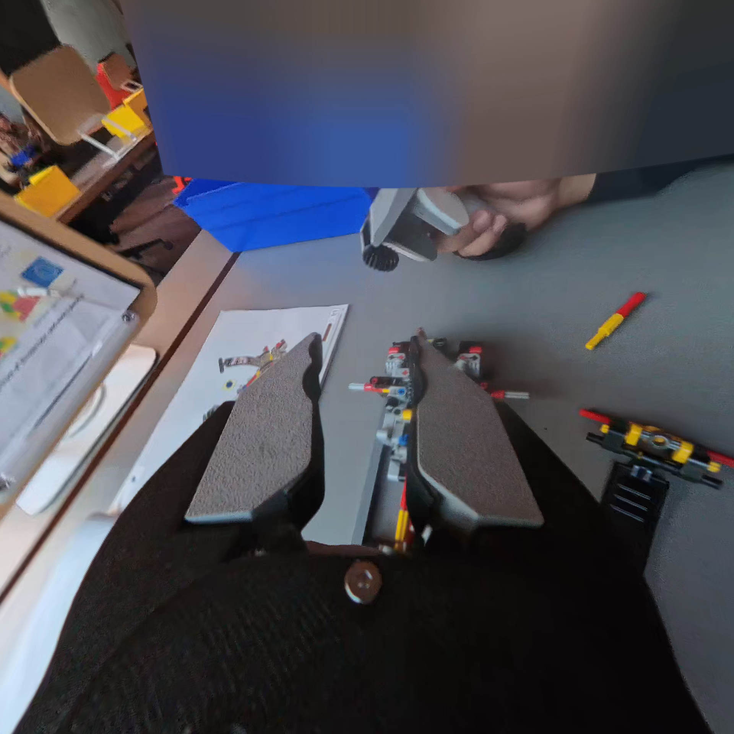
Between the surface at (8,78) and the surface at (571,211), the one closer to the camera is the surface at (571,211).
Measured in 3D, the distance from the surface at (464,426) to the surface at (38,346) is 42.9 centimetres.
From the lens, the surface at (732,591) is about 14.0 centimetres away.
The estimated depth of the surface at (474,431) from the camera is 8.3 centimetres.
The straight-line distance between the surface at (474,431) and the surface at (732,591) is 17.2 centimetres.
